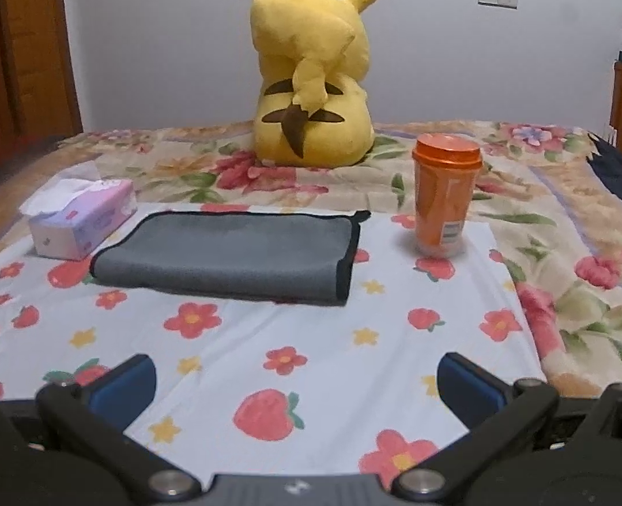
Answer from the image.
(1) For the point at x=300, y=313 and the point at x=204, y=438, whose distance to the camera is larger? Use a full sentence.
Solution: Looking at the point at x=300, y=313 and the point at x=204, y=438, the one further back is the point at x=300, y=313.
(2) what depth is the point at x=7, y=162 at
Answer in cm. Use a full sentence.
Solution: From where the picture was taken, the point at x=7, y=162 is about 81.8 centimetres away.
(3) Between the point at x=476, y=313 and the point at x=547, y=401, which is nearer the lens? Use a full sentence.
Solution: Depth-wise, of the point at x=547, y=401 and the point at x=476, y=313, the nearer is the point at x=547, y=401.
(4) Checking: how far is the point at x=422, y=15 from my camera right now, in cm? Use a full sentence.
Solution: The depth of the point at x=422, y=15 is 146.4 centimetres.
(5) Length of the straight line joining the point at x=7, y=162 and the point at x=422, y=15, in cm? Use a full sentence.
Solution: The vector from the point at x=7, y=162 to the point at x=422, y=15 has a length of 151.6 centimetres.
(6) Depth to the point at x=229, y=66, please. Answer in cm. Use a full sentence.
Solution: The z-distance from the camera to the point at x=229, y=66 is 167.4 centimetres.
